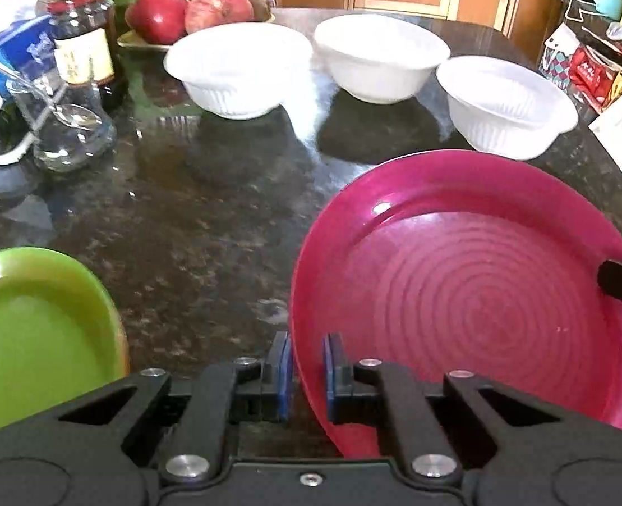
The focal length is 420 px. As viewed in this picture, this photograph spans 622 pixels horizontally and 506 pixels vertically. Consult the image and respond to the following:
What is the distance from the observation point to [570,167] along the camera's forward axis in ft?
1.11

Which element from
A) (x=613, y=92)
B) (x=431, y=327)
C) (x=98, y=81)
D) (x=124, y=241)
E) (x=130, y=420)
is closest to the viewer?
(x=130, y=420)

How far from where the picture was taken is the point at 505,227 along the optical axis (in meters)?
0.21

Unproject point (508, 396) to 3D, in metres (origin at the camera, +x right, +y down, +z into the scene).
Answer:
(0.044, 0.032, 0.082)

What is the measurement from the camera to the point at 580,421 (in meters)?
0.06

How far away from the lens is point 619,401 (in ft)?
0.48

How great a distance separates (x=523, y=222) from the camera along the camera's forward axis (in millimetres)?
206

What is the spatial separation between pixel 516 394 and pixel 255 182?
0.836 ft

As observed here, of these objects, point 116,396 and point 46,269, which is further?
point 46,269

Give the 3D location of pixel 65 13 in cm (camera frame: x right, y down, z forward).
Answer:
(-22.8, -22.0, 29.1)

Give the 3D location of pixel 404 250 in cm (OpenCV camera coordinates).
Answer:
(4.5, -0.1, 19.8)

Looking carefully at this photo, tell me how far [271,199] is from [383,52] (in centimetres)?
23.3

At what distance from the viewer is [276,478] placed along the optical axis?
0.06m

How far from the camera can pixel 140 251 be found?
10.31 inches

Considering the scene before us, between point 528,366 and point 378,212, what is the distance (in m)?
0.10

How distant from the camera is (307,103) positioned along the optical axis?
0.38 m

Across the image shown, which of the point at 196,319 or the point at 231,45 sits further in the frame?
the point at 231,45

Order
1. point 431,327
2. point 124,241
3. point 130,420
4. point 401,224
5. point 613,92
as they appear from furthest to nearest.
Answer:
1. point 613,92
2. point 124,241
3. point 401,224
4. point 431,327
5. point 130,420

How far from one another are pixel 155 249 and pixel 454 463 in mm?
243

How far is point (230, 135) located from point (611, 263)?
0.30 metres

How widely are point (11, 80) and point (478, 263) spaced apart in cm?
37.8

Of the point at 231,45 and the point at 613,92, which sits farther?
the point at 613,92

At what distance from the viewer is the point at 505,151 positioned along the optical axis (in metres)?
0.31
